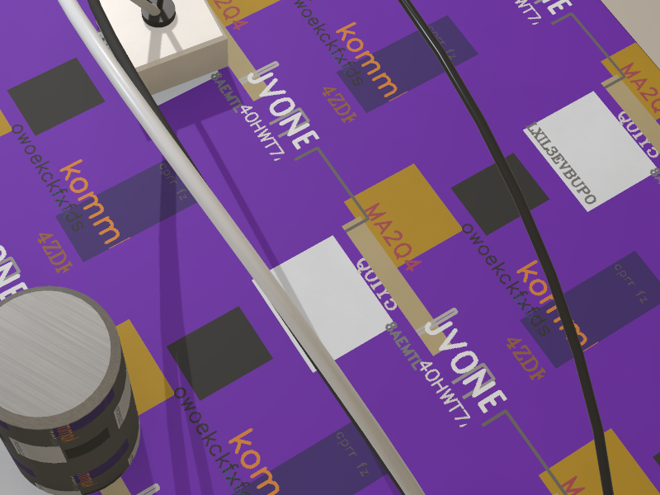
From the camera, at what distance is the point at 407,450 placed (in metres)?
0.671

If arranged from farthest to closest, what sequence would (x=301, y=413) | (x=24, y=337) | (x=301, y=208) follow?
(x=301, y=208) > (x=301, y=413) > (x=24, y=337)

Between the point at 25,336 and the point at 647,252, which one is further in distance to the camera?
the point at 647,252

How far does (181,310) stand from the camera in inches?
27.43

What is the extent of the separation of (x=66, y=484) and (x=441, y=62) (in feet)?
0.999

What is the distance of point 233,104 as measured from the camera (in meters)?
0.754

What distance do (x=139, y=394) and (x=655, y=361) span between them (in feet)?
0.915

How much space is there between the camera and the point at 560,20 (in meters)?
0.794

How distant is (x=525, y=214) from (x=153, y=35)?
366 millimetres

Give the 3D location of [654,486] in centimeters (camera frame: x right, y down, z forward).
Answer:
(16.9, 12.4, 67.0)

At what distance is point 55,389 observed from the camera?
0.547m

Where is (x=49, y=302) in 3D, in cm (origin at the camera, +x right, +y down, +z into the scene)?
(-12.3, 2.4, 56.4)

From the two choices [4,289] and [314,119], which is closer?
[4,289]

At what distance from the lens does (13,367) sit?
1.804ft

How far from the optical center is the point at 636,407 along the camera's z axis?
27.11 inches

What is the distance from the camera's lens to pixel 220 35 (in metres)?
0.735

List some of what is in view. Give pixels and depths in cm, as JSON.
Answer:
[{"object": "can", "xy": [64, 392], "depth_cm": 54.6}]

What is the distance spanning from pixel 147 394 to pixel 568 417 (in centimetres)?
22.3
